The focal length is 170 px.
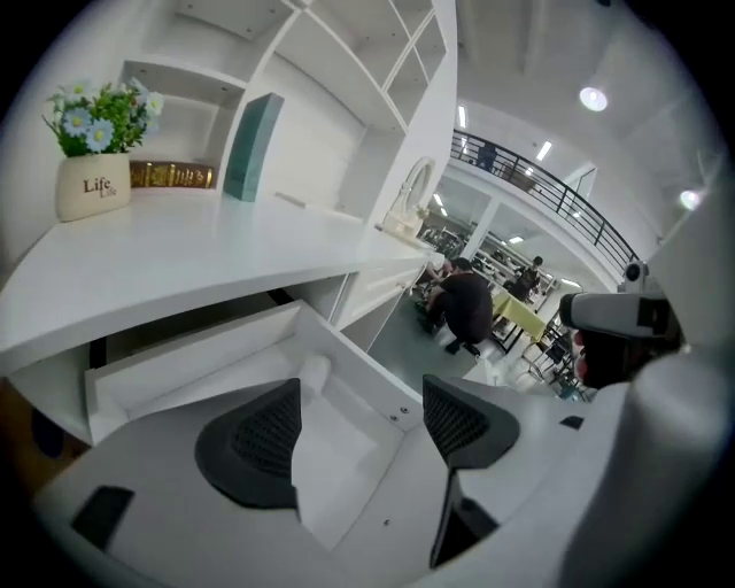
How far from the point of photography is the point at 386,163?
750 mm

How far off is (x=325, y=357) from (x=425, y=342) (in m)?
1.543

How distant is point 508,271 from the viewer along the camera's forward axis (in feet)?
11.437

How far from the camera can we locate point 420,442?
0.628 feet

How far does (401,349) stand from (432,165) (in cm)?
193.3

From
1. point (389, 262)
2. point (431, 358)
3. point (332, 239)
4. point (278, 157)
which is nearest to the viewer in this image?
point (332, 239)

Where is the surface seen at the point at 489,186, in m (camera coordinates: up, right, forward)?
(2.544, 2.922, 3.143)

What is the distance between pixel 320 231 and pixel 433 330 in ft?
5.789

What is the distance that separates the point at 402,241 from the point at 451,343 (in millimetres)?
1133

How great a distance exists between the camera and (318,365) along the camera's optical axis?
0.259 metres

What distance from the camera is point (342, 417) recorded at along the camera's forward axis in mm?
238

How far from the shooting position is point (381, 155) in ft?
2.449

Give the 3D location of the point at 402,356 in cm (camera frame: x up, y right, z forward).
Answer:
(-49.5, 30.2, 133.0)

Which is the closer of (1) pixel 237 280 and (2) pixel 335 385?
(1) pixel 237 280

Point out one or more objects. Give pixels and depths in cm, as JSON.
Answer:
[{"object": "drawer", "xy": [358, 351], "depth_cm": 27.0}]

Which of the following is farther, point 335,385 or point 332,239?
point 332,239

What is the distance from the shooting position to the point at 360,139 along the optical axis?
759 millimetres

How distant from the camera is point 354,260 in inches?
10.17
